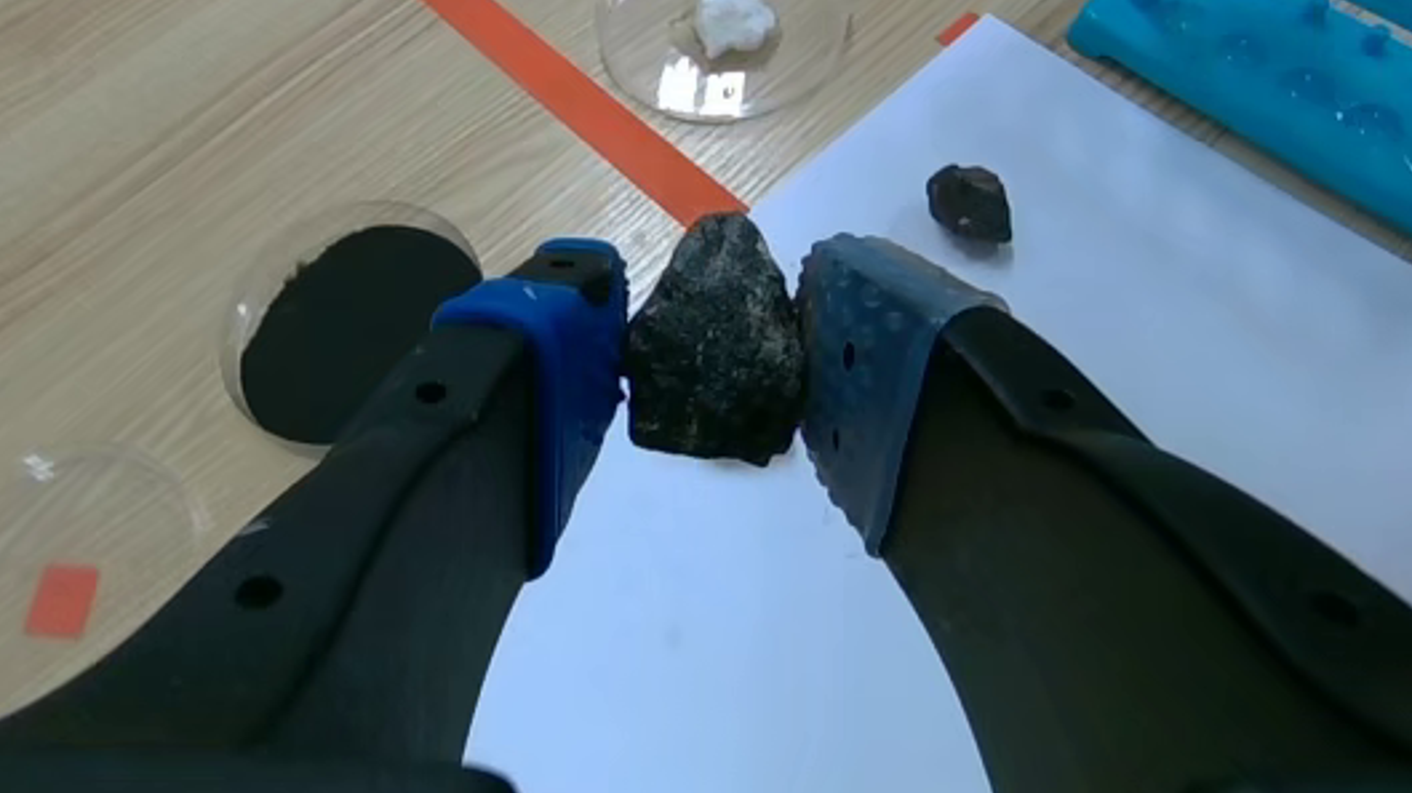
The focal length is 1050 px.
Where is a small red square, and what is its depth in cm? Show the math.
Position in the image: (65, 591)
Edges: (55, 637), (69, 566)
Size in pixels = √((69 − 55)² + (637 − 566)²) = 72 px
Physical size ≈ 2.0 cm
Distance = focal length × physical size / size in pixels = 1050 × 2.0 / 72 = 29.2 cm
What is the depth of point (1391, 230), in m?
0.310
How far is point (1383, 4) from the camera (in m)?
0.270
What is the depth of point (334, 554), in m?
0.079
